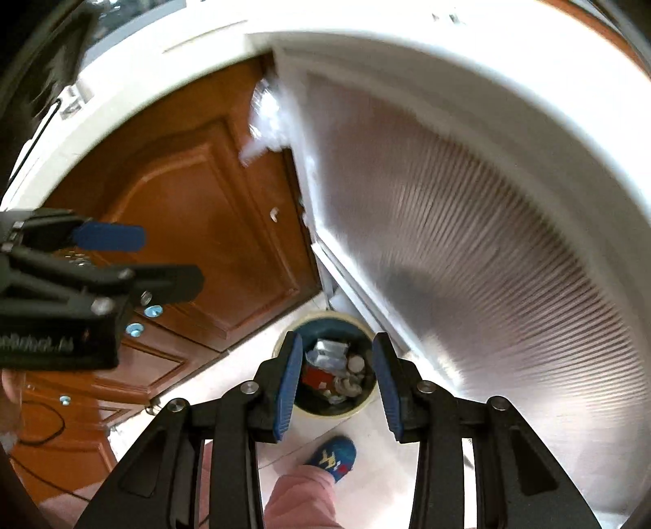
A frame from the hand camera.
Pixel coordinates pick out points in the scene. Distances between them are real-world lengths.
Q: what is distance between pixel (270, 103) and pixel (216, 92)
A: 6.4 centimeters
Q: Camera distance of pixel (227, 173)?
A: 29.4 centimeters
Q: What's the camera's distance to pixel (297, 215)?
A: 44.6 centimeters
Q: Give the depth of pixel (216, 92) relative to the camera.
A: 19.0 centimeters
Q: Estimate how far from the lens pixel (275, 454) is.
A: 54.8 centimeters
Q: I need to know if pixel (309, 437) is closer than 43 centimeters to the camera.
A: no
